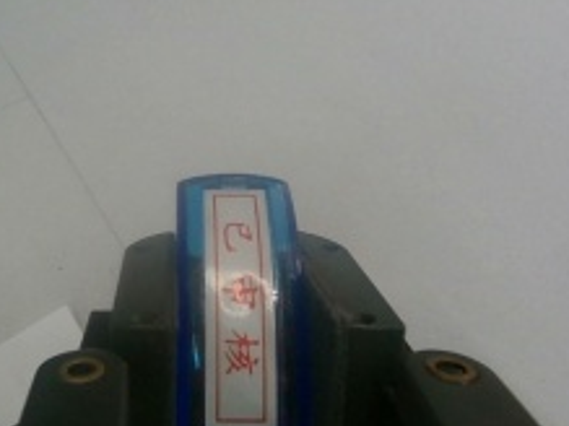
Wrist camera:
Q1. Which is nearest the camera out of the blue stamp and the surface at (500, 29)?
A1. The blue stamp is closest.

Q2. Ranking the surface at (401, 68) and the surface at (507, 375) by distance from the camera, which comes out farther?
A2. The surface at (401, 68), by depth.

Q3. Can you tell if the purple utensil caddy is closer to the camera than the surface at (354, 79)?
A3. I don't see the purple utensil caddy anywhere in the frame.

